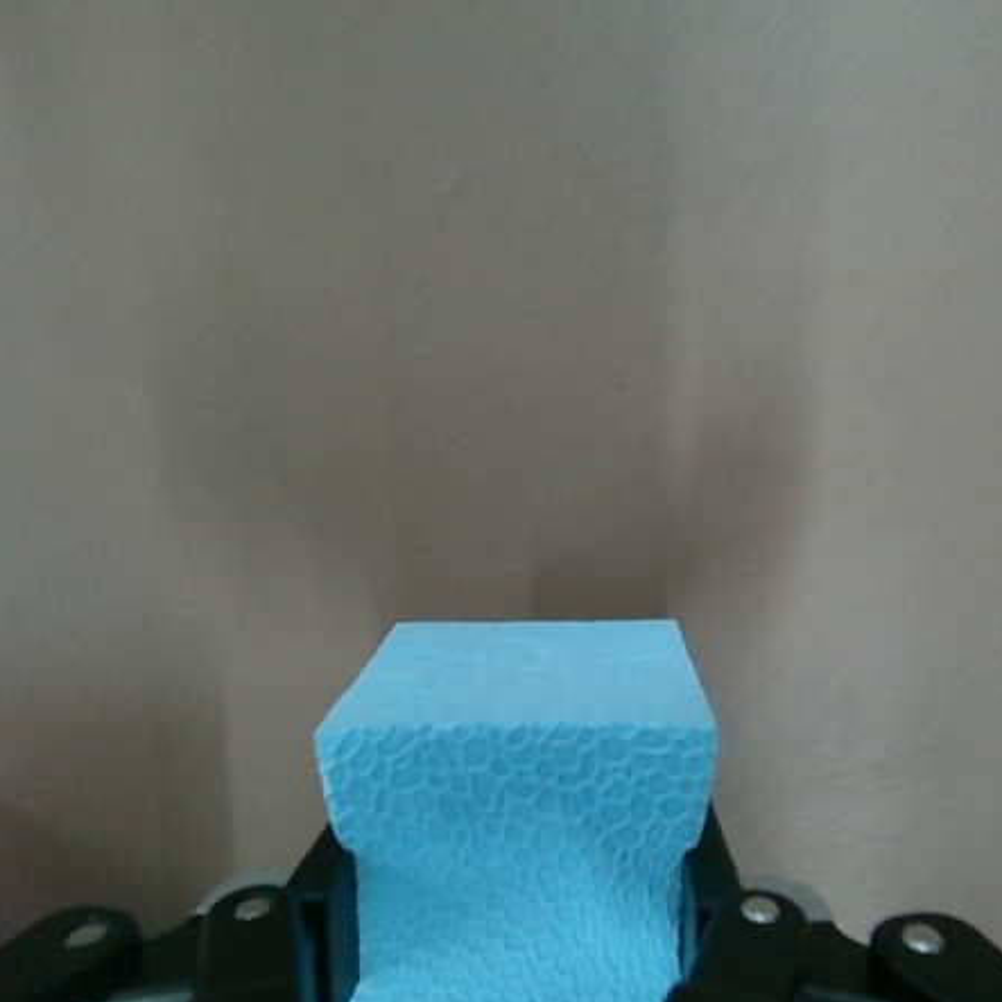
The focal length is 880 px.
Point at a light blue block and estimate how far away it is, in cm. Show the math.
Location: (519, 770)
Edge pixels: (344, 843), (693, 843)
Apparent size = 693 − 344 = 349 px
True size ≈ 5.3 cm
Distance from the camera = focal length × true size / apparent size = 880 × 5.3 / 349 = 13.4 cm
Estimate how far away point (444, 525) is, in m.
0.201
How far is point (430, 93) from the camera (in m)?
0.186
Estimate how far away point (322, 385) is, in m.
0.199
